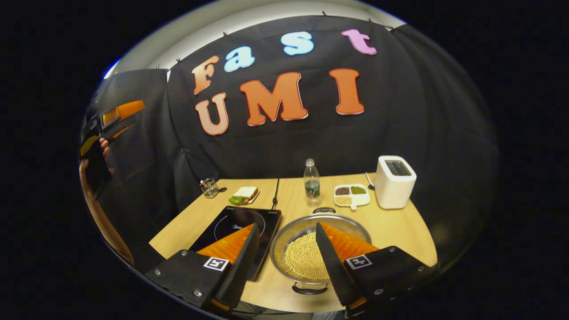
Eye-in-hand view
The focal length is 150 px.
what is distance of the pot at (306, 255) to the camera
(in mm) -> 308 mm
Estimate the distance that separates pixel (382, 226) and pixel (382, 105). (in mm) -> 668 mm
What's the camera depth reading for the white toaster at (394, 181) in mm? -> 371 mm
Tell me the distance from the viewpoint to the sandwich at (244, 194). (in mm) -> 618 mm
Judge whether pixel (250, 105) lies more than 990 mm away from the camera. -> no
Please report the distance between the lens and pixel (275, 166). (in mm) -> 850 mm
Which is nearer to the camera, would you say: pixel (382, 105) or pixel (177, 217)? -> pixel (177, 217)
